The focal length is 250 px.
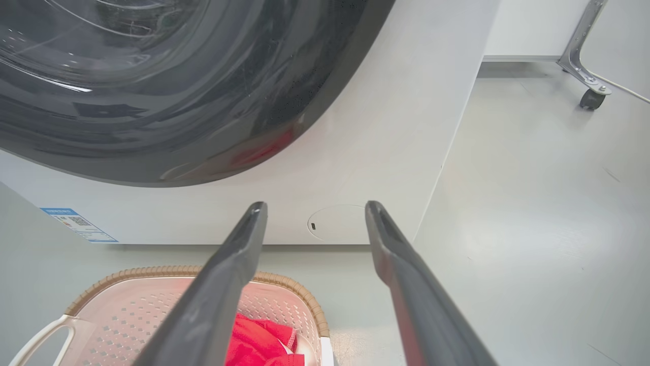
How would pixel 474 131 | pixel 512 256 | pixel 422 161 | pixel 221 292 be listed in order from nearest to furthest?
pixel 221 292 < pixel 422 161 < pixel 512 256 < pixel 474 131

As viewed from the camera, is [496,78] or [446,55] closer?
[446,55]

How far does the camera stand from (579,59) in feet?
2.406

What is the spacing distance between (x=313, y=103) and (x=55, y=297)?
1.988 feet

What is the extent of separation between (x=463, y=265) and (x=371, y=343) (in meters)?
0.200

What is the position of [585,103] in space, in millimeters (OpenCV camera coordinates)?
(753, -284, 685)

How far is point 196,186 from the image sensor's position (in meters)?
0.320

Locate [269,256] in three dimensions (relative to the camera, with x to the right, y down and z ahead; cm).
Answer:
(-10.2, 10.0, 46.1)

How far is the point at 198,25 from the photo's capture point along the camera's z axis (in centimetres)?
19.5

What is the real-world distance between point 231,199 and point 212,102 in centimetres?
15.0

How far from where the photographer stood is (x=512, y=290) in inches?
14.93

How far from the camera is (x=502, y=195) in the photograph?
0.506 meters

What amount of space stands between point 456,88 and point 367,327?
326mm

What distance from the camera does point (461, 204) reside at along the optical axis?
0.501 metres

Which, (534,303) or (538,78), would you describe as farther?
(538,78)

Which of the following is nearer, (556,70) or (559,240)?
(559,240)

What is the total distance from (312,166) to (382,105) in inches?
4.08

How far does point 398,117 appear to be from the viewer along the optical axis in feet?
0.820

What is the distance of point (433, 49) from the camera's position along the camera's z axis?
204 millimetres

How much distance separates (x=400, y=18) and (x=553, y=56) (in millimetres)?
940

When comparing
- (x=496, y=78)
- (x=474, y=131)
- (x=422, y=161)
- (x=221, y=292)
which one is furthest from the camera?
(x=496, y=78)

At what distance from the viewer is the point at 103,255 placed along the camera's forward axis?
0.498m

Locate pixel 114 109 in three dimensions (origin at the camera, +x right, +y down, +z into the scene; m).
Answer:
(-0.194, -0.085, 0.226)
